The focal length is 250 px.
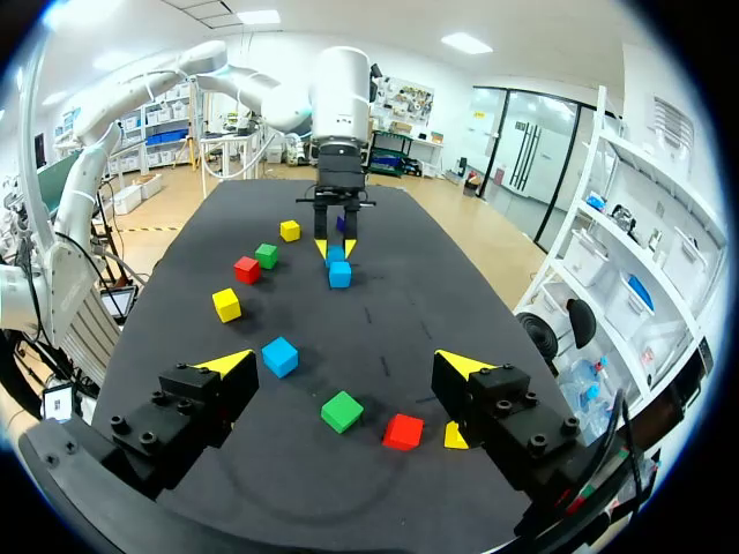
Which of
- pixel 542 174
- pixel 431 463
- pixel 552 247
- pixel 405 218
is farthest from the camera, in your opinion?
pixel 542 174

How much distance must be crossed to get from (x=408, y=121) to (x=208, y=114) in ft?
11.987

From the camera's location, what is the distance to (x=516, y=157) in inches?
120.06

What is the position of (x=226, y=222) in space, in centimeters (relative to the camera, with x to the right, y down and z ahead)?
(-29.6, -10.7, 51.4)

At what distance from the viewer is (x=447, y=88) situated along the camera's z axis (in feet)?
11.666

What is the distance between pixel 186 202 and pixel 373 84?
2.382 m

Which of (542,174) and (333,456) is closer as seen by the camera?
(333,456)

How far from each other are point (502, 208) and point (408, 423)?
14.068 feet

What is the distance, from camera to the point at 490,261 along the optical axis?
2122 mm

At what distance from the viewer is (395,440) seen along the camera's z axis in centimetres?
18.7

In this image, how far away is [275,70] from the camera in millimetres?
2949

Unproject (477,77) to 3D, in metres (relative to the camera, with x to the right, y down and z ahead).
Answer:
(2.560, -3.898, 3.352)

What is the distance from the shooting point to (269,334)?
302 millimetres

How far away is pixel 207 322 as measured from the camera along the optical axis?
0.293 meters

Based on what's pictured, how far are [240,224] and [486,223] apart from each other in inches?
127.82

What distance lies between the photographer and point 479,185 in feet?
12.830

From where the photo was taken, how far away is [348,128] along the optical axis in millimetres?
334

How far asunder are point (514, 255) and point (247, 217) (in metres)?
2.756

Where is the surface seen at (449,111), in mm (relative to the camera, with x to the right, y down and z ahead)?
(1942, -3130, 3860)

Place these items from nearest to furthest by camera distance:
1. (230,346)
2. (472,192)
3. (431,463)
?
(431,463)
(230,346)
(472,192)

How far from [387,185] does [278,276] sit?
11.009 feet

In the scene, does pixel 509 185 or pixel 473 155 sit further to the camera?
pixel 473 155

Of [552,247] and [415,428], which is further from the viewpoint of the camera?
[552,247]
